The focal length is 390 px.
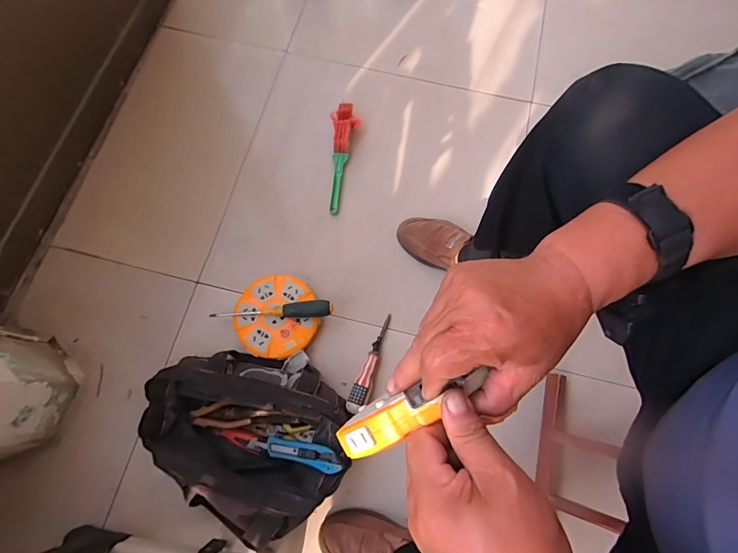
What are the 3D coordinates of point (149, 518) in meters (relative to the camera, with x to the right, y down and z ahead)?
(-0.363, 0.401, 0.638)

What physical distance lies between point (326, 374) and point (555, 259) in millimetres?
529

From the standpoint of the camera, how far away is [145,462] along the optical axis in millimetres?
693

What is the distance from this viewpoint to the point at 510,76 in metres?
0.90

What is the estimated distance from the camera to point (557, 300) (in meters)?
0.24

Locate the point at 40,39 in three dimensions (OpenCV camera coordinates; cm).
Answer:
(-56.4, -40.7, 66.2)

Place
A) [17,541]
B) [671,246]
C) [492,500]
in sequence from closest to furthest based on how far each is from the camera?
[492,500]
[671,246]
[17,541]

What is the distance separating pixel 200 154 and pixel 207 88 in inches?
6.72

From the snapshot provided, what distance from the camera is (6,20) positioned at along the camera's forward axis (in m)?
0.60

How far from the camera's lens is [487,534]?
20.8 cm

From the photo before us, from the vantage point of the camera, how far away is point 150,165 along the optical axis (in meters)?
0.88

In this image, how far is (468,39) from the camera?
0.94 m

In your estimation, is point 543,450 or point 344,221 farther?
point 344,221

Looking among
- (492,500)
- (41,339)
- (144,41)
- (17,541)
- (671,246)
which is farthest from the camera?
(144,41)

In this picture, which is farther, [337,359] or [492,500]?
[337,359]

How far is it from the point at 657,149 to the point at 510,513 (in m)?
0.30

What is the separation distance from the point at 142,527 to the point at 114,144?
2.510ft

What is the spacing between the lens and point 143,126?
89.2cm

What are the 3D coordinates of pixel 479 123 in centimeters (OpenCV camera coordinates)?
(24.9, -34.6, 87.2)

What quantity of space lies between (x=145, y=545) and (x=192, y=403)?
21.3 cm

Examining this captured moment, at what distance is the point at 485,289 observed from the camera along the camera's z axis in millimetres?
241

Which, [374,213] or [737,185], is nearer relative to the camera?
[737,185]

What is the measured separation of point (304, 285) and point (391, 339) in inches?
7.62
